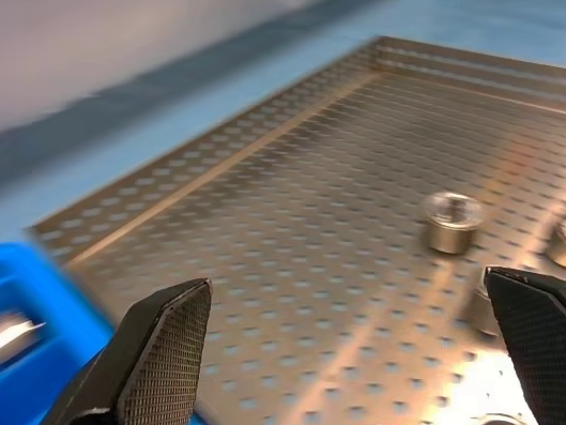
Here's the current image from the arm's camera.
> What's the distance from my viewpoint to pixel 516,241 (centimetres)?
About 27.6 cm from the camera.
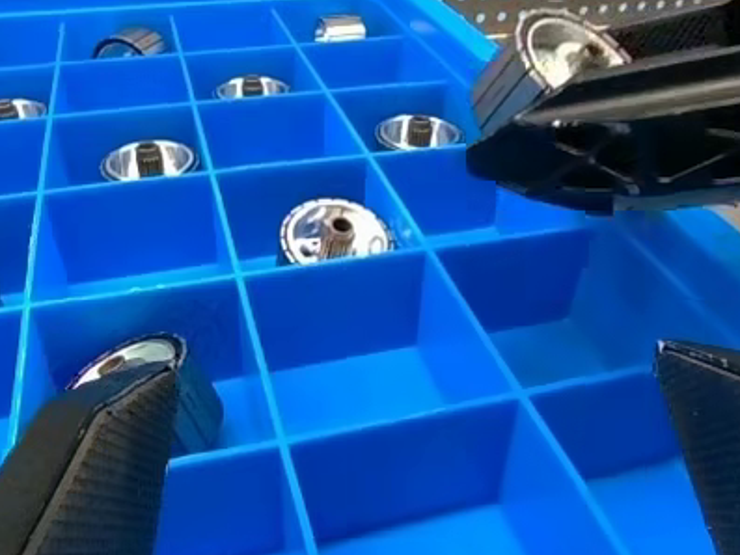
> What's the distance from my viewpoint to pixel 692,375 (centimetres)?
About 9.6 cm from the camera.
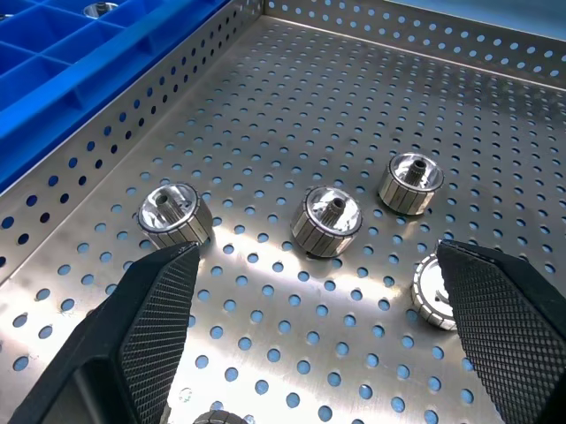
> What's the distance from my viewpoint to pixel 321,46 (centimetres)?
About 39.9 cm from the camera.
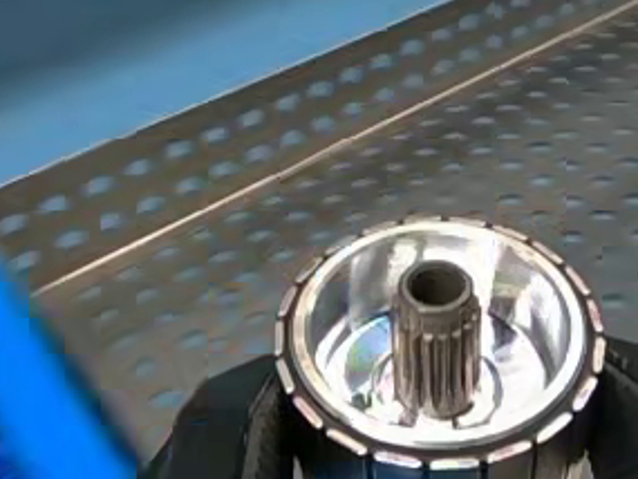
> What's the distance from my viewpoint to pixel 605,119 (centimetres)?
About 34.6 cm from the camera.
